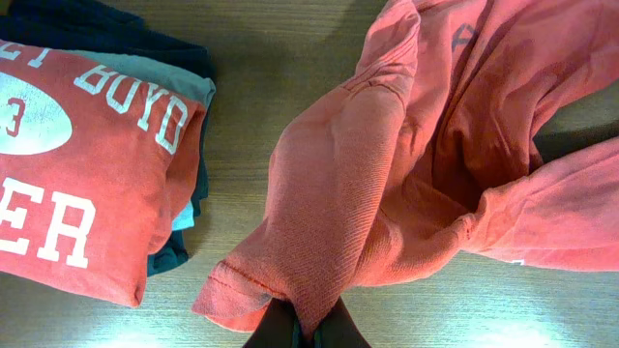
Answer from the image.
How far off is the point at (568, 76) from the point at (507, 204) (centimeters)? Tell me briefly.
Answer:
Going straight from the point at (507, 204) to the point at (568, 76) covers 15.4cm.
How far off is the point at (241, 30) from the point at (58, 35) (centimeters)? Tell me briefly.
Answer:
Going straight from the point at (58, 35) to the point at (241, 30) covers 18.1cm.
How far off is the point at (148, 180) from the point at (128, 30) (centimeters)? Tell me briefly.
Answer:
Going straight from the point at (128, 30) to the point at (148, 180) covers 20.7cm.
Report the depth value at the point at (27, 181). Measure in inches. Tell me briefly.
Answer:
The estimated depth of the point at (27, 181) from the camera is 8.9in.
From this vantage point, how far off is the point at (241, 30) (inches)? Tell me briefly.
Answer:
Seen from the camera, the point at (241, 30) lies at a depth of 13.8in.
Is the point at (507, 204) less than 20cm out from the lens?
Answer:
no
